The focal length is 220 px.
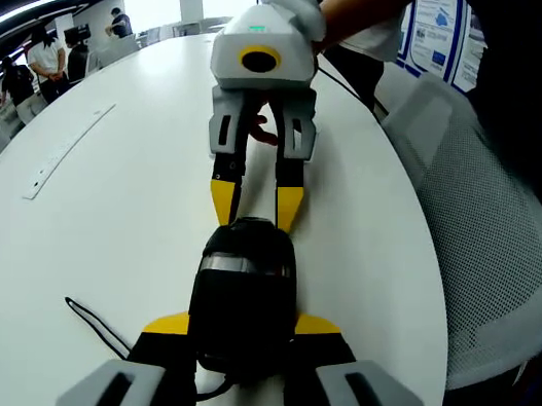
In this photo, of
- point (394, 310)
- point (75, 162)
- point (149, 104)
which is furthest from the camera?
point (149, 104)

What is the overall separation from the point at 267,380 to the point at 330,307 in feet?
0.25

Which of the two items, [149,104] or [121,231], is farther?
[149,104]

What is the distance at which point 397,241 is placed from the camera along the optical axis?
0.662 feet

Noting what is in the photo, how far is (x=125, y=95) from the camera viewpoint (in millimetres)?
415

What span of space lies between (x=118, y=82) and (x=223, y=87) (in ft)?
2.12

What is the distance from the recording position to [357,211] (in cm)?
22.2

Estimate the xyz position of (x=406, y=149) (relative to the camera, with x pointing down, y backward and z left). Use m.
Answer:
(-0.100, -0.336, -0.252)

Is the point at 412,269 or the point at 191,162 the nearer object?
the point at 412,269

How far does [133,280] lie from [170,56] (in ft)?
3.21

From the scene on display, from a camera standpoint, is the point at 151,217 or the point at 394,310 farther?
the point at 151,217

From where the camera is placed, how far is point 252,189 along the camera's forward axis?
0.23m

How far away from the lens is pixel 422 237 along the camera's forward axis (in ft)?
0.68

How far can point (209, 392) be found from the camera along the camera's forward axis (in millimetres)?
104

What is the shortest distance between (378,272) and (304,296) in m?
0.08

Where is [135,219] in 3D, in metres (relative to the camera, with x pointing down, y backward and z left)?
(0.015, -0.189, 0.137)

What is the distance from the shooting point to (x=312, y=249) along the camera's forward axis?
0.618 feet

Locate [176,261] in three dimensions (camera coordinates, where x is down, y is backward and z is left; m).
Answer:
(0.050, -0.168, 0.080)

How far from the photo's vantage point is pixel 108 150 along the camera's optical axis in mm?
262

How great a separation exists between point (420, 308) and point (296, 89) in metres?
0.23

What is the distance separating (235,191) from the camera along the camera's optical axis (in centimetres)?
17.5

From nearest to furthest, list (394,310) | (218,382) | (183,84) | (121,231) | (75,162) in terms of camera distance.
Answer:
(218,382) → (394,310) → (121,231) → (75,162) → (183,84)

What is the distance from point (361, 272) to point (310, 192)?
10.0 centimetres
